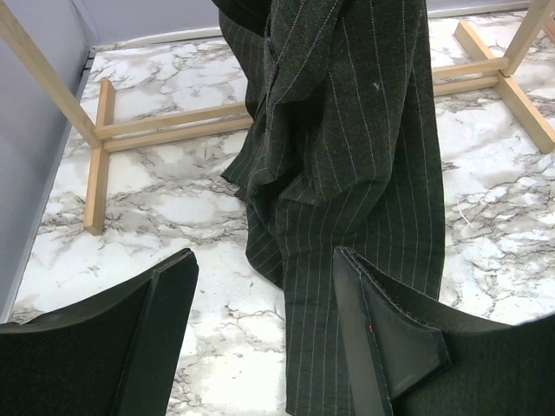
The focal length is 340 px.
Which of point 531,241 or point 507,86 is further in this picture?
point 507,86

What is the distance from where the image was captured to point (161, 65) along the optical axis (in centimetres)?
58.6

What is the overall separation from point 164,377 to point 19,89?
53.4cm

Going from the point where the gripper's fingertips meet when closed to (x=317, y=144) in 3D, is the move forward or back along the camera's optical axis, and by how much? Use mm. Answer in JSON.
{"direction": "forward", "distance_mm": 41}

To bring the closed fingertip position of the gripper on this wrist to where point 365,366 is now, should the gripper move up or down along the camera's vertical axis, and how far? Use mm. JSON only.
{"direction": "down", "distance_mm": 25}

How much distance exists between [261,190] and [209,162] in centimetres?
20.2

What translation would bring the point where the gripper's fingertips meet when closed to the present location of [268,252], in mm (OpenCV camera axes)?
(-6, 23, 205)

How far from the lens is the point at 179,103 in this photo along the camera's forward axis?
534 mm

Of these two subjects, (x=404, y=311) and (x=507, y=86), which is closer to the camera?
(x=404, y=311)

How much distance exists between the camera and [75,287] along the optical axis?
1.282 feet

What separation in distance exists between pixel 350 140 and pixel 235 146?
32.4 centimetres

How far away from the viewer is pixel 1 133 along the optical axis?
429mm

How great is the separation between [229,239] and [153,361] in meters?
0.315

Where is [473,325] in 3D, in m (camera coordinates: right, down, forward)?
(0.037, 0.021, 0.064)

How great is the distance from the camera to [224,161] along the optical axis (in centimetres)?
46.9

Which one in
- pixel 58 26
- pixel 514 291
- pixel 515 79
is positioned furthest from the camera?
pixel 58 26

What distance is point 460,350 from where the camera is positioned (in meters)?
0.047

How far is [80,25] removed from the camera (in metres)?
0.613

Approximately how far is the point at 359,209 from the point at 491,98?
381 mm

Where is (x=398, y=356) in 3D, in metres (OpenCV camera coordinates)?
(0.024, 0.030, 0.070)

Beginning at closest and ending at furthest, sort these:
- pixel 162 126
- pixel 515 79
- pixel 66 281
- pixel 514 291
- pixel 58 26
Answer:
pixel 514 291
pixel 66 281
pixel 162 126
pixel 515 79
pixel 58 26

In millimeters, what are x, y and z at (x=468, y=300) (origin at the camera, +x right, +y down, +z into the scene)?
(199, 93, 356)

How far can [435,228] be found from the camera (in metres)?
0.281

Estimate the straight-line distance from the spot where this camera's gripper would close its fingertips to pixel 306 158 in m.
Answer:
0.088

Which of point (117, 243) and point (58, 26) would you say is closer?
point (117, 243)

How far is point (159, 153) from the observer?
48.4cm
